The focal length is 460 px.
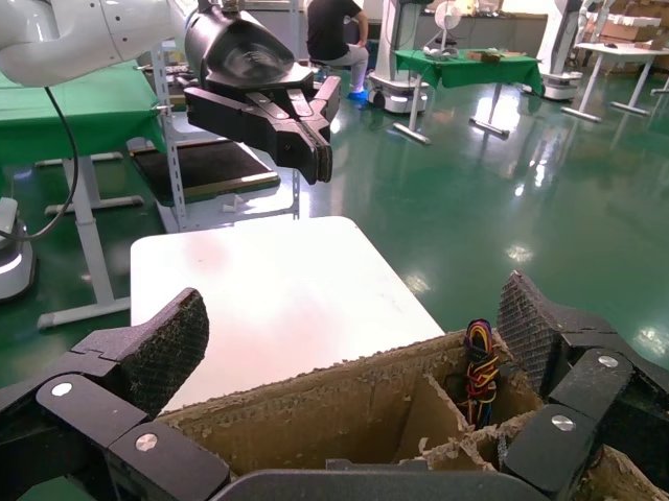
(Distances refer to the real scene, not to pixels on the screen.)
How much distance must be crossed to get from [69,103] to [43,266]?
0.98 m

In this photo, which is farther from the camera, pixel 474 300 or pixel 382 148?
pixel 382 148

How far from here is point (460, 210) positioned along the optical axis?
2.87m

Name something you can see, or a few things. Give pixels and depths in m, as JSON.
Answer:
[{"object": "box", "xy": [333, 413], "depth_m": 0.450}]

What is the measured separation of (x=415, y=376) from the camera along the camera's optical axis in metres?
0.48

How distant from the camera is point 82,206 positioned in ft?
5.05

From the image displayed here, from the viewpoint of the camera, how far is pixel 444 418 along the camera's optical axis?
1.439 ft

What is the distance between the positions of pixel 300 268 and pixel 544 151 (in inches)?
134.04

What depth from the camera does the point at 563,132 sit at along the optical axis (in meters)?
4.21

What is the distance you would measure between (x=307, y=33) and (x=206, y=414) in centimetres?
517.0

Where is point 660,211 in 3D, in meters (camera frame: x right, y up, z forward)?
(2.124, 0.255, 3.023)

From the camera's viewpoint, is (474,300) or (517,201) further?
(517,201)

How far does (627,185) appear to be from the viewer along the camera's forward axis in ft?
10.92

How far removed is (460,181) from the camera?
3231mm

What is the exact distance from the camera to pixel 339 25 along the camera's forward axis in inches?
184.86

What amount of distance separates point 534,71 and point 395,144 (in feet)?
4.45

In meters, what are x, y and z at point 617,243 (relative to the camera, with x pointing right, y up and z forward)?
(1.615, 0.038, 2.641)
